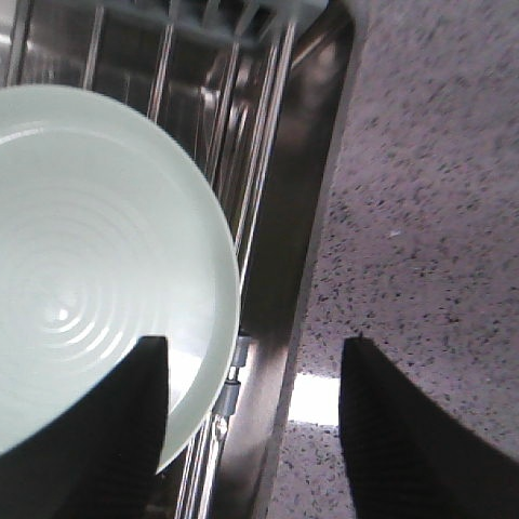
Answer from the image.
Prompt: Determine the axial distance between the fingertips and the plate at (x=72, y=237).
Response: About 12.8cm

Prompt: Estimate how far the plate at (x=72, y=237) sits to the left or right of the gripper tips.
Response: Left: 8.4cm

